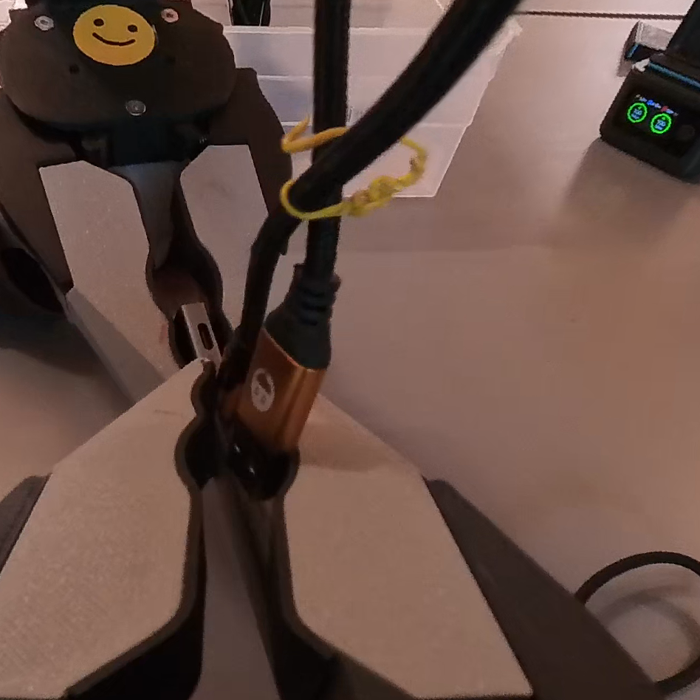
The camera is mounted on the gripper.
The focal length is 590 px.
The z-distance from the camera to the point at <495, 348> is 13.2 in.
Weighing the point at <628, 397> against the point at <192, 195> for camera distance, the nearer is the point at <192, 195>.
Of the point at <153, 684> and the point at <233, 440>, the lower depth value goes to the point at <153, 684>.
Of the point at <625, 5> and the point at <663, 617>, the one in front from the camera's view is the point at <663, 617>.
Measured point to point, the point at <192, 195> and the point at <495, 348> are 7.9 in apart.
